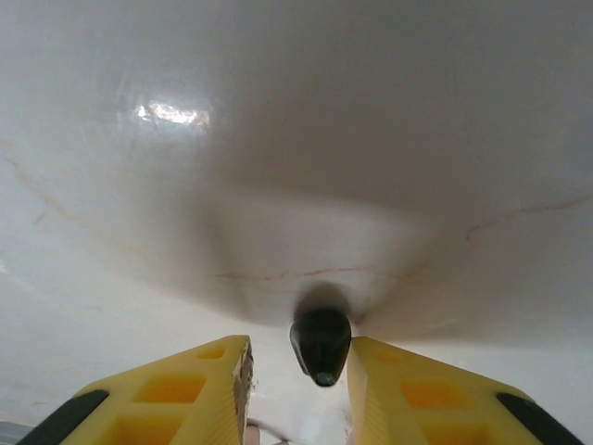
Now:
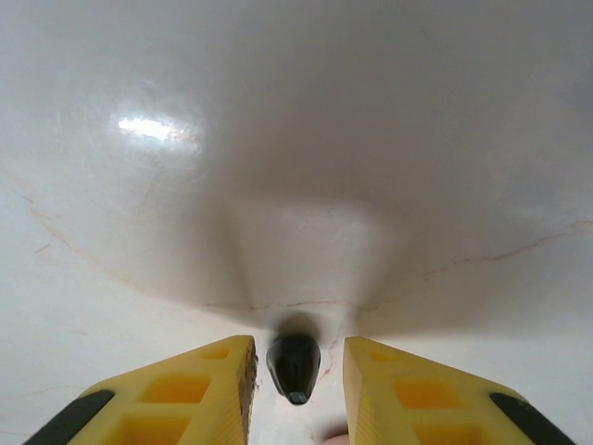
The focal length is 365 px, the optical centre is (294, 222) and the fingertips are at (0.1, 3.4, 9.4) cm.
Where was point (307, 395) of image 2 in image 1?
[335, 376]
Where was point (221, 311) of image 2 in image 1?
[235, 281]
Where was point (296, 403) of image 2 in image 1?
[324, 385]
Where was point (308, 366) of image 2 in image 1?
[336, 344]
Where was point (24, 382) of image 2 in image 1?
[55, 358]
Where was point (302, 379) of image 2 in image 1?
[330, 359]
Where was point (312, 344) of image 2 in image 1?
[337, 319]
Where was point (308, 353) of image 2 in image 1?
[336, 329]
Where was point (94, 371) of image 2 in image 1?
[117, 347]
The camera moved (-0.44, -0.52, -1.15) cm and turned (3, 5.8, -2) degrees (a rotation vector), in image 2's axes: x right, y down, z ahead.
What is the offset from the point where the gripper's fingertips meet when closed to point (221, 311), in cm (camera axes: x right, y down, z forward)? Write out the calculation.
Same point in image 1: (235, 281)
Lens distortion: small
With the camera's turn undone = (235, 281) rotated by (-3, -5.8, 2) degrees = (193, 300)
Parallax in x = 193 − 221 = -28 px
Pixels from centre = 193 − 294 = -101 px
Depth = (focal length × move right − pixels from centre × move ahead) / parallax = (365 × (-0.44) − (-101) × (-1.15)) / (-28) = (-160.6 − 116.15) / (-28) = -276.75 / (-28) = 9.9 cm
Right of the camera = (x − centre x) × depth / focal length = (221 − 294) × 9.9 / 365 = -2.0 cm
Down from the camera = (y − centre y) × depth / focal length = (311 − 222) × 9.9 / 365 = 2.4 cm
Offset = (right, down, depth) − fingertips = (-2.0, 2.4, 9.9) − (0.1, 3.4, 9.4) = (-2.1, -1.0, 0.5) cm
Between the fingers? maybe
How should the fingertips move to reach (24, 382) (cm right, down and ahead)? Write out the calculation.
Same point in image 1: (55, 358)
Lens distortion: small
With the camera's turn undone = (55, 358) rotated by (-3, -5.8, 2) degrees = (-14, 382)
Parallax in x = -14 − 24 = -38 px
Pixels from centre = -14 − 294 = -308 px
Depth = (focal length × move right − pixels from centre × move ahead) / parallax = (365 × (-0.44) − (-308) × (-1.15)) / (-38) = (-160.6 − 354.2) / (-38) = -514.8 / (-38) = 13.5 cm
Right of the camera = (x − centre x) × depth / focal length = (24 − 294) × 13.5 / 365 = -10.0 cm
Down from the camera = (y − centre y) × depth / focal length = (382 − 222) × 13.5 / 365 = 5.9 cm
Offset = (right, down, depth) − fingertips = (-10.0, 5.9, 13.5) − (0.1, 3.4, 9.4) = (-10.1, 2.5, 4.1) cm
Between the fingers? no
